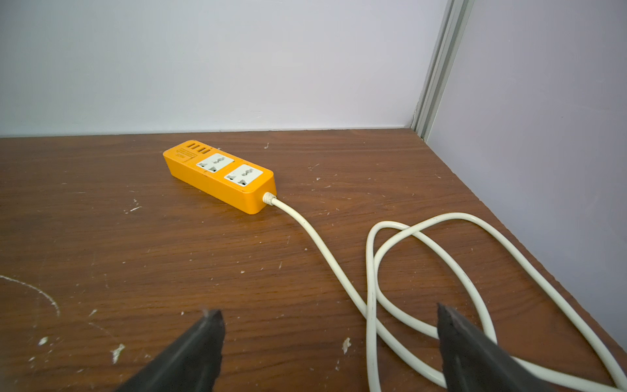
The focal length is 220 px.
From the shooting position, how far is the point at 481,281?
21.3 cm

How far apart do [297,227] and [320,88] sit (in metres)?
0.28

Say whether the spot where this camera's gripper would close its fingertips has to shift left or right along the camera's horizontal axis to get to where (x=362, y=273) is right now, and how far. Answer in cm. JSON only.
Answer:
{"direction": "right", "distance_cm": 3.3}

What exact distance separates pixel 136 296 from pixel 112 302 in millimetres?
18

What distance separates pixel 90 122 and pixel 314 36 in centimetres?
43.9

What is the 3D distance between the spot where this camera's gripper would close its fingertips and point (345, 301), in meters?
0.11

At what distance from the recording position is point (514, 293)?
0.20 meters

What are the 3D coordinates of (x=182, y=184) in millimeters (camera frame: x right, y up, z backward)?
(-202, 18, -313)

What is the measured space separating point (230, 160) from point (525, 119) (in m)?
0.40

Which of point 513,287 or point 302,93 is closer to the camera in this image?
point 513,287

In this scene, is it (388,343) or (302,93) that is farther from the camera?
(302,93)

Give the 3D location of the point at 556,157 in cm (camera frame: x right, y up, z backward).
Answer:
(27.3, 4.4, -25.8)

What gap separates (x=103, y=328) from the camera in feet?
0.57

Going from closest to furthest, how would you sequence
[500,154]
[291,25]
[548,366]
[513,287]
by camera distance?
[548,366]
[513,287]
[500,154]
[291,25]

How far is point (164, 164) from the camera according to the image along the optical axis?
1.158ft

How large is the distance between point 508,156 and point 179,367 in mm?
408

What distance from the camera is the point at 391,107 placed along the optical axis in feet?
1.50

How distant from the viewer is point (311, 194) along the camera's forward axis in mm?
304

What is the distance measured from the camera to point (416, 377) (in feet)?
0.51

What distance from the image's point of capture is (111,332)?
17.1 cm

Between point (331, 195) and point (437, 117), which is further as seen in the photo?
point (437, 117)

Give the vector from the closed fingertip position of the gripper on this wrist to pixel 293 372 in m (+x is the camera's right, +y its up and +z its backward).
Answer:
(-0.027, -0.064, -0.061)

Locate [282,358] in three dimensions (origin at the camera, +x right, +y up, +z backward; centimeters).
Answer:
(-3.1, -11.0, -16.1)

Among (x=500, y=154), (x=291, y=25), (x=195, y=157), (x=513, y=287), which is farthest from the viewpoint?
(x=291, y=25)

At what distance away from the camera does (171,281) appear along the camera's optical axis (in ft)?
0.67

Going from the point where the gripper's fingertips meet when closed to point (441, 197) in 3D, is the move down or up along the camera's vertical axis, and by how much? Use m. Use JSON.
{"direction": "up", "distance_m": 0.051}

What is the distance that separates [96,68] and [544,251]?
0.71 metres
